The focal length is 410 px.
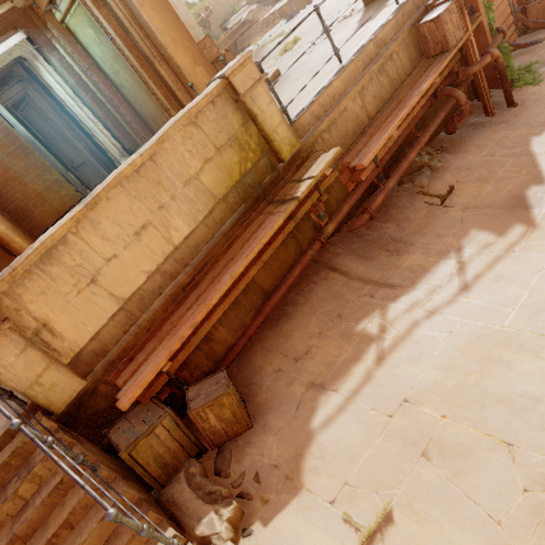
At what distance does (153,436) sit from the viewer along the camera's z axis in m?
4.55

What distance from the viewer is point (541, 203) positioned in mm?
6264

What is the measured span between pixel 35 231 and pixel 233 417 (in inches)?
343

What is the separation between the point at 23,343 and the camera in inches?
182

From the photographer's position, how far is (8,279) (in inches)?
181

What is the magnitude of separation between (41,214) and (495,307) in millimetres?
11050

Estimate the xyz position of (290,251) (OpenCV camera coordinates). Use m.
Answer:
(0.32, -0.31, 6.79)

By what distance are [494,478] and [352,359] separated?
214cm

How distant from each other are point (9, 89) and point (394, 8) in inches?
436

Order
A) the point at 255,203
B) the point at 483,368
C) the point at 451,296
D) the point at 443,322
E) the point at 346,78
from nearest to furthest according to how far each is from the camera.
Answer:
the point at 483,368, the point at 443,322, the point at 451,296, the point at 255,203, the point at 346,78

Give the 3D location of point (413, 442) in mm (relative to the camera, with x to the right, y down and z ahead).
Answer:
(1412, 1706, 3845)

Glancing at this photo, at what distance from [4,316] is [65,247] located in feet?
3.26

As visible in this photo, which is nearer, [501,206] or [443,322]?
[443,322]

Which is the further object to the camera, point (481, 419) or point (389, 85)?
point (389, 85)

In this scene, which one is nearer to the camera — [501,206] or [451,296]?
[451,296]

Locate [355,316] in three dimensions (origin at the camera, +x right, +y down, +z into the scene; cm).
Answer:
(121, 65, 577)

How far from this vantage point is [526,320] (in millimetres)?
4518

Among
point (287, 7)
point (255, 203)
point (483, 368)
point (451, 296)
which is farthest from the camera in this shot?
point (287, 7)

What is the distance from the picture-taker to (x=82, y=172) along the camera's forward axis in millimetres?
15255

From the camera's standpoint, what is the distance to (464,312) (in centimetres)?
502

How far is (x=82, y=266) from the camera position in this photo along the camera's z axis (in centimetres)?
505

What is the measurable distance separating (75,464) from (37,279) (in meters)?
2.14

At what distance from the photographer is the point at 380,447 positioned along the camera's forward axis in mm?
3953
